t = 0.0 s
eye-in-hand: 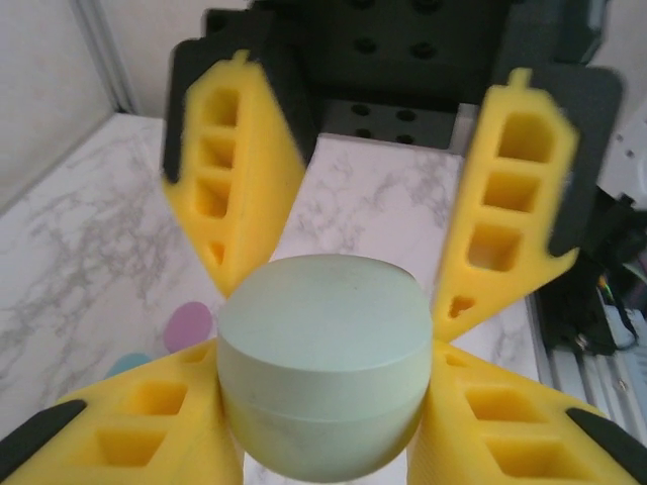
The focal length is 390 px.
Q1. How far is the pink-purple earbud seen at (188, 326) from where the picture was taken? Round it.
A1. 0.40 m

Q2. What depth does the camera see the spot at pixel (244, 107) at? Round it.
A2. 0.10 m

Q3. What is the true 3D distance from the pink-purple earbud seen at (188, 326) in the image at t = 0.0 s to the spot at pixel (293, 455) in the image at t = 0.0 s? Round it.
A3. 0.37 m

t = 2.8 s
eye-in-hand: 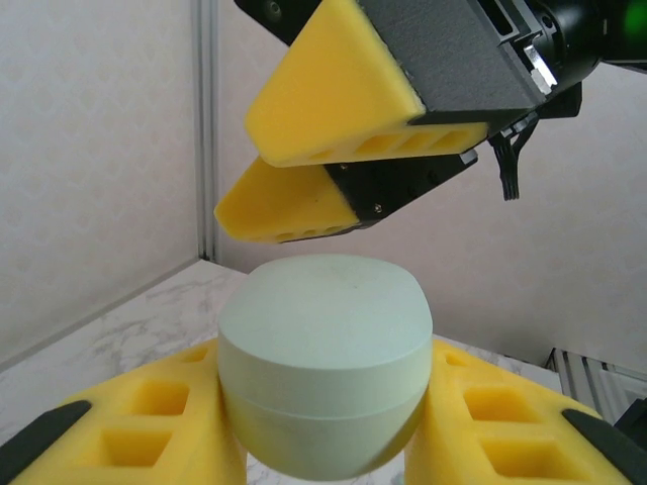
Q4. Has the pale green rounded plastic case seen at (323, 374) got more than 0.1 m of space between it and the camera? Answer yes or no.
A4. no

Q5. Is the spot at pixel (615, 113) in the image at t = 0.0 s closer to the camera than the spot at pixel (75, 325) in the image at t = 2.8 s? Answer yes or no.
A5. yes

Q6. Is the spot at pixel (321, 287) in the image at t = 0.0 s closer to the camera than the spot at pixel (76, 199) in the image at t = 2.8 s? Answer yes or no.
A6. yes

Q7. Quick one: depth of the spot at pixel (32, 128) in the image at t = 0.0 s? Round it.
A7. 0.62 m

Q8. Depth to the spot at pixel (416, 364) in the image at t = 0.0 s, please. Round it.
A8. 0.06 m

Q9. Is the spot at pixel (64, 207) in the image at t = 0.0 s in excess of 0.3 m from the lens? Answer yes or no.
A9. yes

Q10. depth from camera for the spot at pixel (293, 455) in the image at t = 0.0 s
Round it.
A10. 0.06 m

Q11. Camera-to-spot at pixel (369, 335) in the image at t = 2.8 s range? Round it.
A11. 0.06 m

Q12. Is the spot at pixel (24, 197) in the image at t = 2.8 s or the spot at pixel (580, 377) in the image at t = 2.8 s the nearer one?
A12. the spot at pixel (24, 197) in the image at t = 2.8 s

